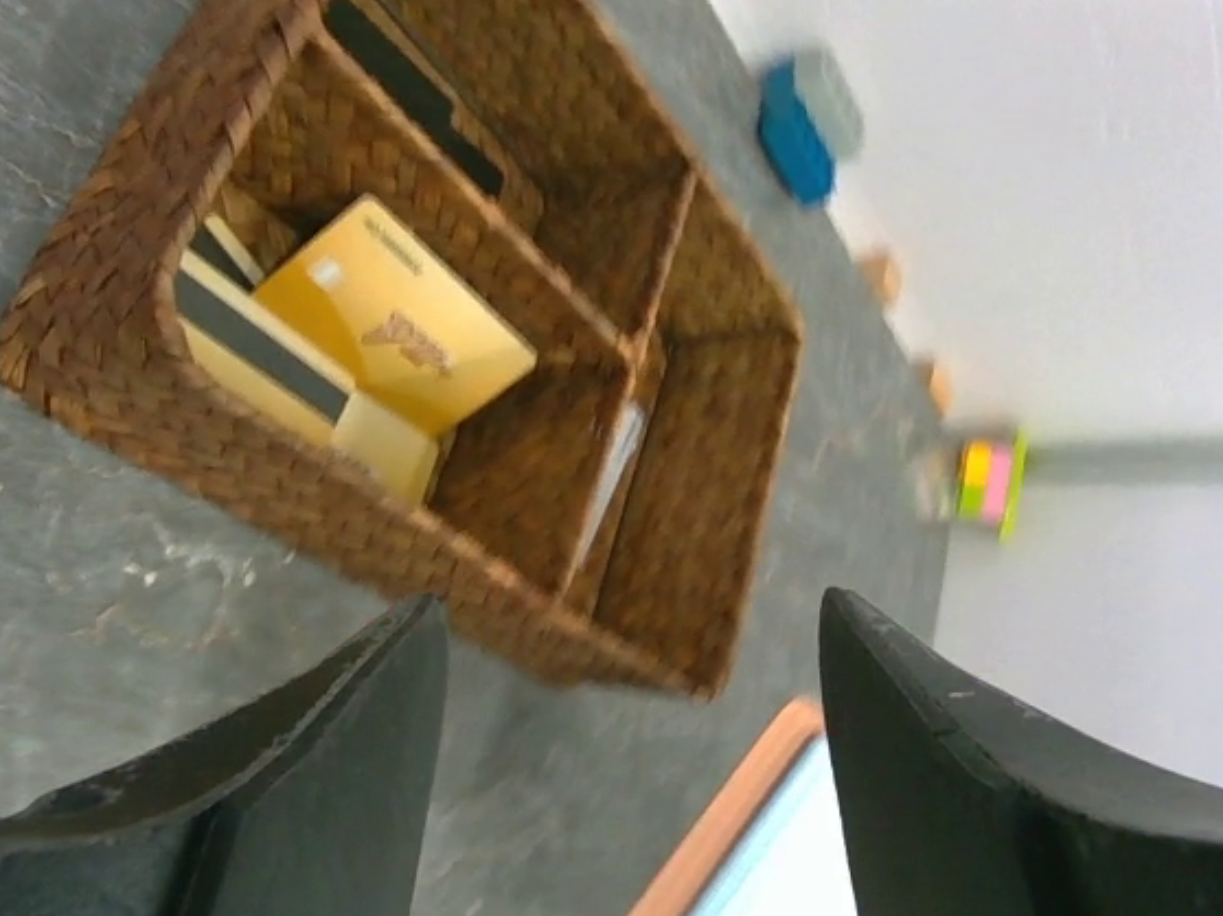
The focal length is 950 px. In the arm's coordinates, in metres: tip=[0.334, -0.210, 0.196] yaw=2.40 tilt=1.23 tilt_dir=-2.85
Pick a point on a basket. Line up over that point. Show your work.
Basket: at (360, 529)
Spot straight below the gripper: (77, 595)
Offset right in the image ≈ 0.054 m
Offset up in the image ≈ 0.018 m
Image right, in the arm's axes = (cos(yaw), sin(yaw)) = (cos(2.40), sin(2.40)) = (-0.737, 0.675)
Image up, in the arm's axes = (-sin(yaw), cos(yaw)) = (-0.675, -0.737)
Move = offset right * image right + offset up * image up = 0.054 * (-0.737, 0.675) + 0.018 * (-0.675, -0.737) = (-0.052, 0.023) m
Target = tip + move = (0.334, -0.210) + (-0.052, 0.023) = (0.282, -0.187) m
Length of the move = sqrt((-0.052)^2 + 0.023^2) = 0.057 m
Lined up to begin with (within 0.02 m)? 0.057 >= 0.02, so no
